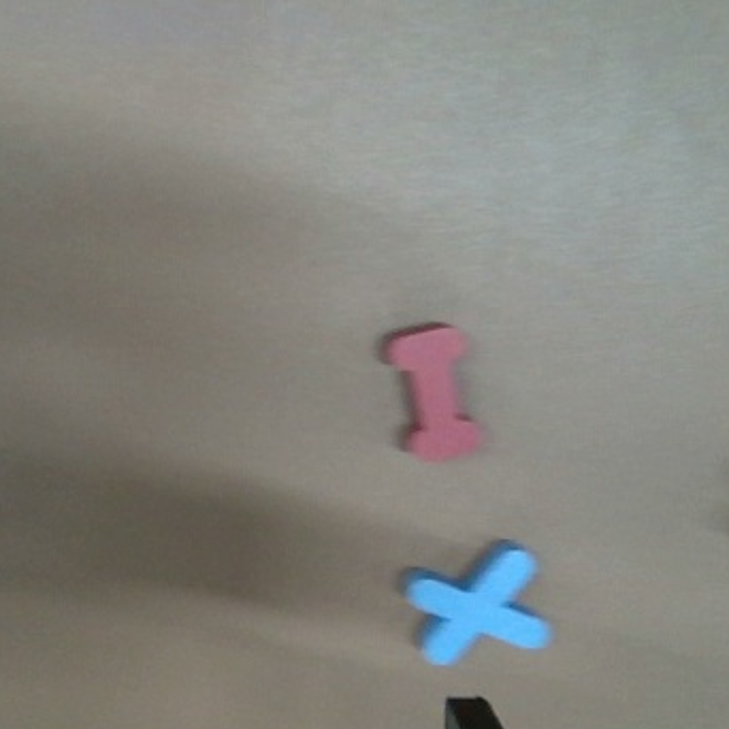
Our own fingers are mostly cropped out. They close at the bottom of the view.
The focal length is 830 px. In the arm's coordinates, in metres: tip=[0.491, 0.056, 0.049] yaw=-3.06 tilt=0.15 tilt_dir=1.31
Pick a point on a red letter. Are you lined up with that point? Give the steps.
Red letter: at (433, 393)
Going straight down, the gripper lands at: (225, 588)
Gap right in the picture ≈ 0.051 m
Gap up in the picture ≈ 0.054 m
Picture right, in the arm's axes = (cos(yaw), sin(yaw)) = (cos(-3.06), sin(-3.06)) = (-0.997, -0.082)
Picture up, in the arm's axes = (-sin(yaw), cos(yaw)) = (0.082, -0.997)
Move = gap right × picture right + gap up × picture up = 0.051 × (-0.997, -0.082) + 0.054 × (0.082, -0.997) = (-0.046, -0.058) m
Target = tip + move = (0.491, 0.056) + (-0.046, -0.058) = (0.445, -0.002) m
Length of the move = √((-0.046)² + (-0.058)²) = 0.074 m
Lined up (within 0.02 m)? 0.074 ≥ 0.02, so no
